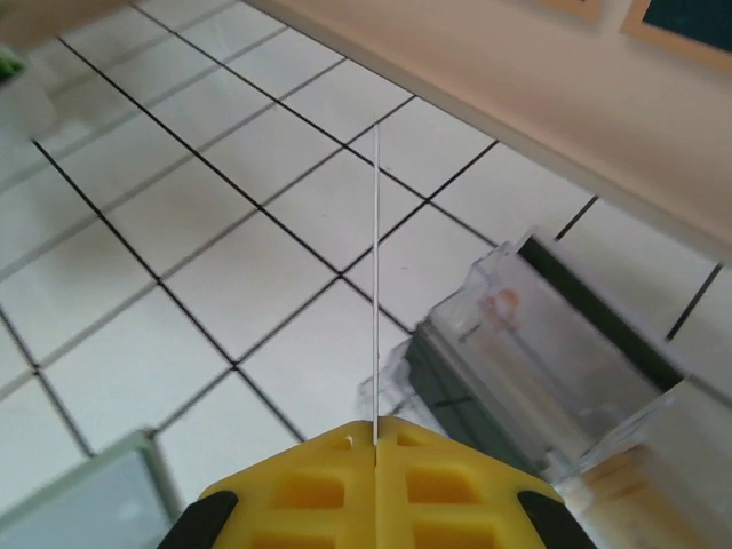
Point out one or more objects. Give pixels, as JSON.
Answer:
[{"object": "thin card", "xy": [375, 275]}]

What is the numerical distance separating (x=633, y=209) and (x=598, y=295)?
21.0 centimetres

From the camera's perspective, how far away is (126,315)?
333 millimetres

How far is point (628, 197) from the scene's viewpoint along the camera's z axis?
1.206ft

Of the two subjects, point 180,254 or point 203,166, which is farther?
point 203,166

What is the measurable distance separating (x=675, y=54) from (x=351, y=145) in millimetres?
252

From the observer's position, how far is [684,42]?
29.8 centimetres

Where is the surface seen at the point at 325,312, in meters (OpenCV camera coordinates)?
(-0.029, 0.024, 0.325)

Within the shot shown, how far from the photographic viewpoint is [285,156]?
0.41 m

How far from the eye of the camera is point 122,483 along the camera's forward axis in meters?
0.26

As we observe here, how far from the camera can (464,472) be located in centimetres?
6.9

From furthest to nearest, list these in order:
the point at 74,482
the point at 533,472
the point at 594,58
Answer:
the point at 594,58 > the point at 74,482 > the point at 533,472

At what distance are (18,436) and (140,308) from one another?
108 mm

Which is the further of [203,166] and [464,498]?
[203,166]

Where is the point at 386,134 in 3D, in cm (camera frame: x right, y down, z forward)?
(1.9, -13.5, 42.2)

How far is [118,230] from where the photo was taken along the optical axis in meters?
0.38

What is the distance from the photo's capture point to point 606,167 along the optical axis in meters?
0.38

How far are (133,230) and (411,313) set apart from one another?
24.3 centimetres
